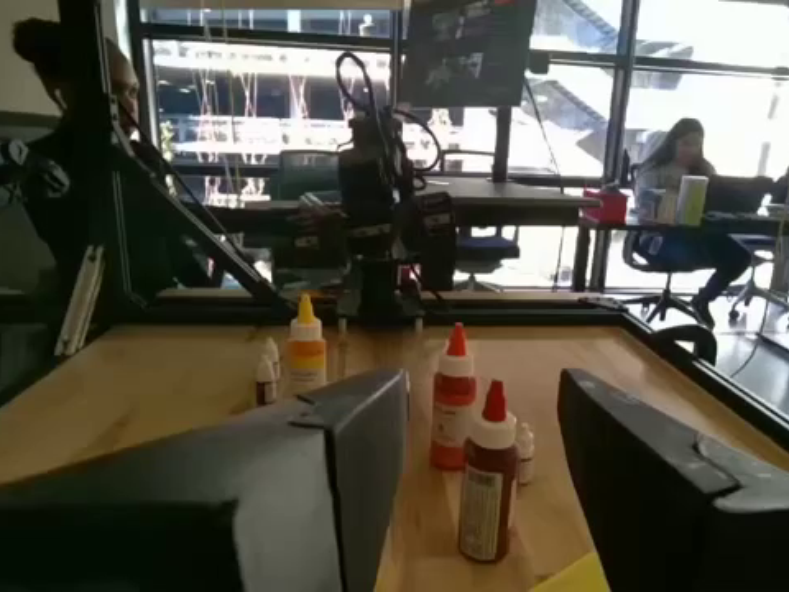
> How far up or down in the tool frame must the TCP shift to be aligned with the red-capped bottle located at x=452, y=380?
15.2 cm down.
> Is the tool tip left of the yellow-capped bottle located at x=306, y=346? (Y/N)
N.
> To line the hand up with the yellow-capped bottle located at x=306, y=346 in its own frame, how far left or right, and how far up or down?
13.0 cm to the left, 15.3 cm down.
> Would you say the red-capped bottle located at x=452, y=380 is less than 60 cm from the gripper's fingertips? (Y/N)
Y.
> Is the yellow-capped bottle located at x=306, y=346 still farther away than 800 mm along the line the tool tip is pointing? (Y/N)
N.
